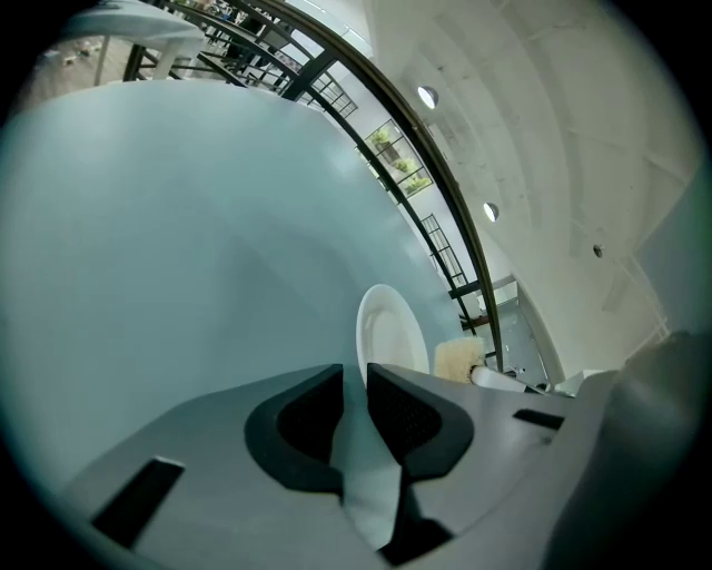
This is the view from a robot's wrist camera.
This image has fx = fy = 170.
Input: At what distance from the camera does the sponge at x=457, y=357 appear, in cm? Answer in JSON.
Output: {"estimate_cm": 15.6}
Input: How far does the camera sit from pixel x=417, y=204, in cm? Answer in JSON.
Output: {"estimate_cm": 523.0}
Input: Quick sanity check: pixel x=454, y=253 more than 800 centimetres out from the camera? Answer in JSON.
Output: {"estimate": false}
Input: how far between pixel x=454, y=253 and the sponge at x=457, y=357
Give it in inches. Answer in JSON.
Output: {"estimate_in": 216.9}
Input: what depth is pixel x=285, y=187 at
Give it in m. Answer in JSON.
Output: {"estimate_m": 0.159}
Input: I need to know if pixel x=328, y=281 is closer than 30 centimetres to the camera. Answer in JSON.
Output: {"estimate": true}
